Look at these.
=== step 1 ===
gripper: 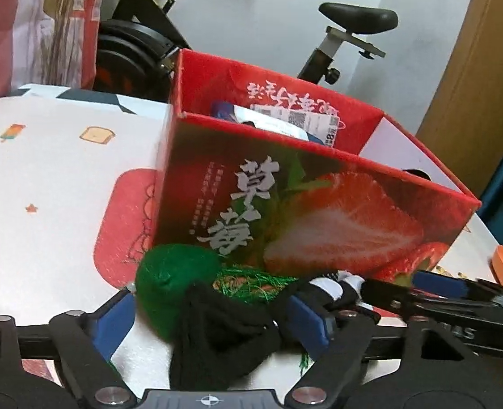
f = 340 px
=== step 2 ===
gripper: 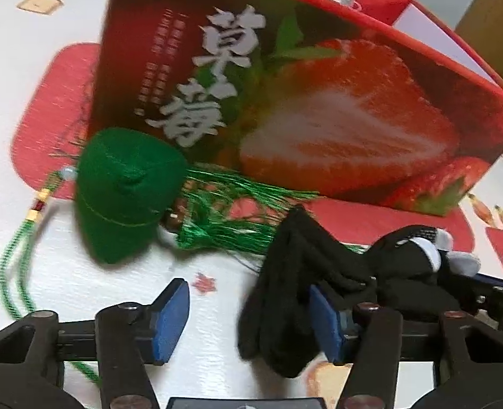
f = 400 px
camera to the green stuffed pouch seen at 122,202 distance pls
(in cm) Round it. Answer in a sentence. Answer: I'd say 16 centimeters.
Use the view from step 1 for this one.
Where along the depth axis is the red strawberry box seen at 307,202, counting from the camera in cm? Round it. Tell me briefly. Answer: Somewhere near 24 centimeters.
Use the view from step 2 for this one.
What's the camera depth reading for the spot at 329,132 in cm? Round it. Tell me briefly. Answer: Looks like 23 centimeters.
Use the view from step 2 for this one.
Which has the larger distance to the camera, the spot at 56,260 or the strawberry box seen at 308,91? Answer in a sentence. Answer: I'd go with the strawberry box seen at 308,91.
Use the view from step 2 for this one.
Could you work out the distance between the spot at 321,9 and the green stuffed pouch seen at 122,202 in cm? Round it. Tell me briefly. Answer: Estimated: 13 centimeters.
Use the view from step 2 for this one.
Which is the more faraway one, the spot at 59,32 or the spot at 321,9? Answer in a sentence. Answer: That's the spot at 59,32.
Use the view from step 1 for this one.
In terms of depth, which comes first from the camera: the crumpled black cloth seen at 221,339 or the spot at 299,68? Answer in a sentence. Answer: The crumpled black cloth seen at 221,339 sits closer.
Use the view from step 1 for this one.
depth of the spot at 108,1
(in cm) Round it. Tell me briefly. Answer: Estimated at 82 centimeters.
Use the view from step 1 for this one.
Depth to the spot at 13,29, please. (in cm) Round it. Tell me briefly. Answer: 37 centimeters.
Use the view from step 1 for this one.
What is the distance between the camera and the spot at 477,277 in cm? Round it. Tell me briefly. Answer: Close to 43 centimeters.
